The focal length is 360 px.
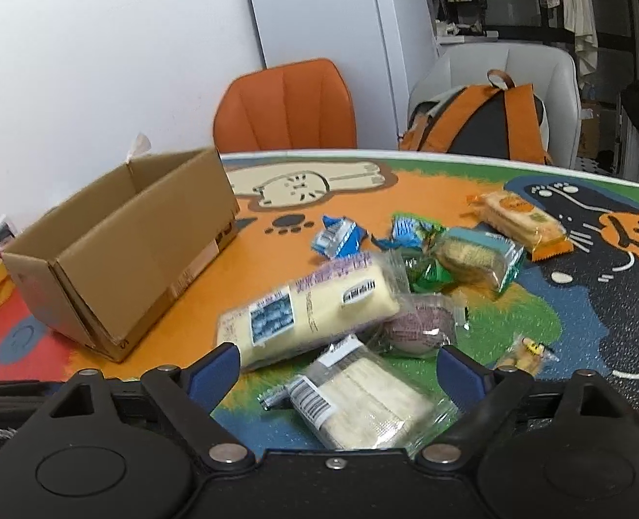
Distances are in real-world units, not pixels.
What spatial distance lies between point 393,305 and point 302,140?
1.034 metres

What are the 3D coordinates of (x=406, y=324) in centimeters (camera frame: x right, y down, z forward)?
(4.8, 3.6, 19.7)

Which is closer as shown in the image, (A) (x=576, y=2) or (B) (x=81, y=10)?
(B) (x=81, y=10)

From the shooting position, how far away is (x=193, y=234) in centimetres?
30.7

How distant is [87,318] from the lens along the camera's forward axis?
8.45 inches

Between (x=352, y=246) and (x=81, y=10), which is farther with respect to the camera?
(x=81, y=10)

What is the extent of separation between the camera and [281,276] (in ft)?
0.991

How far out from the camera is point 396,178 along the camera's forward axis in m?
0.432

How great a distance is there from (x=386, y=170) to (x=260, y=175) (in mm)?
199

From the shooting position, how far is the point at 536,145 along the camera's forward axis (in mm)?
577

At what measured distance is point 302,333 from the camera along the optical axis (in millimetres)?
197

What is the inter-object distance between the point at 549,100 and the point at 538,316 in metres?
0.641

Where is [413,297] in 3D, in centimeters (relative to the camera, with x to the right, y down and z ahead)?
(5.5, 2.2, 20.9)

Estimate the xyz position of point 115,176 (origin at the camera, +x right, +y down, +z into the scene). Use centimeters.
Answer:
(-24.3, -9.8, 37.7)

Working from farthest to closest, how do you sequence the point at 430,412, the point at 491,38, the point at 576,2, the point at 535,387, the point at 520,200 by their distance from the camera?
the point at 491,38, the point at 576,2, the point at 520,200, the point at 430,412, the point at 535,387

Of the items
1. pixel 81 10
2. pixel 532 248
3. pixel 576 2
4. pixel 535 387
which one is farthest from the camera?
pixel 576 2

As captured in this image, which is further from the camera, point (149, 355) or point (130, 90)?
point (130, 90)

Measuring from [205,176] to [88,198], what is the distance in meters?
0.156

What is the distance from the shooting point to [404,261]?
22.6cm

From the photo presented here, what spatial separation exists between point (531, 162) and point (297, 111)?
758mm

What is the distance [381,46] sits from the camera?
96.5cm

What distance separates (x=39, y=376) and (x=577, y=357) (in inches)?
16.35

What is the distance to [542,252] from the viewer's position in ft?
0.779
